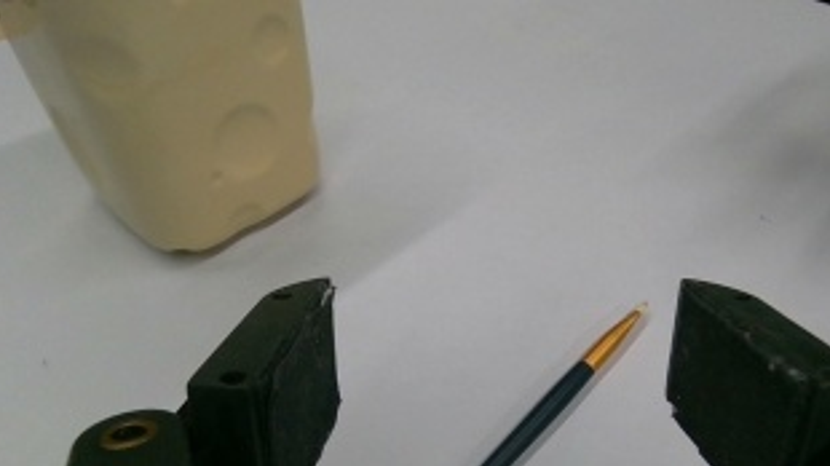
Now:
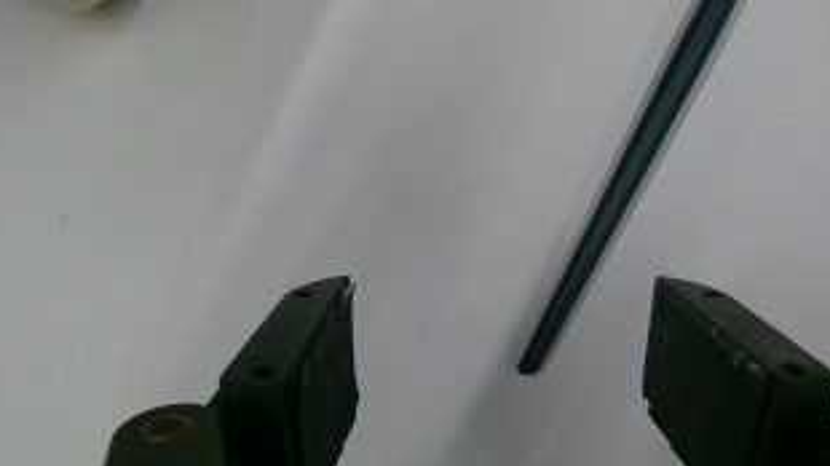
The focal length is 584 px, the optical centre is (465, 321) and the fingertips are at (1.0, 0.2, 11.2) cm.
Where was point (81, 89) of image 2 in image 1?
[127, 291]
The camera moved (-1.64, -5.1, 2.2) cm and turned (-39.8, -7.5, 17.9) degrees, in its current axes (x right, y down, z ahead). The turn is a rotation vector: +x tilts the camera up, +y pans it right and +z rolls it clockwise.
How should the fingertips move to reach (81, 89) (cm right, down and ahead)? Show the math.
In image 1: (127, 291)
Lens distortion: small
Corrected for the turn = (127, 291) rotated by (39.8, 7.5, -17.9) degrees = (92, -50)
Disparity in y = -50 - 89 = -139 px
Pixels from centre = -50 - 321 = -371 px
Depth = (focal length · move down - pixels from centre · move ahead) / disparity = (584 · (-5.1) - (-371) · 2.2) / (-139) = (-2978.4 - (-816.2)) / (-139) = -2162.2 / (-139) = 15.6 cm
Right of the camera = (x - centre x) · depth / focal length = (81 - 465) · 15.6 / 584 = -10.3 cm
Down from the camera = (y - centre y) · depth / focal length = (89 - 321) · 15.6 / 584 = -6.2 cm
Offset = (right, down, depth) - fingertips = (-10.3, -6.2, 15.6) - (1.0, 0.2, 11.2) = (-11.3, -6.4, 4.4) cm
Would the fingertips close on that exact spot? no
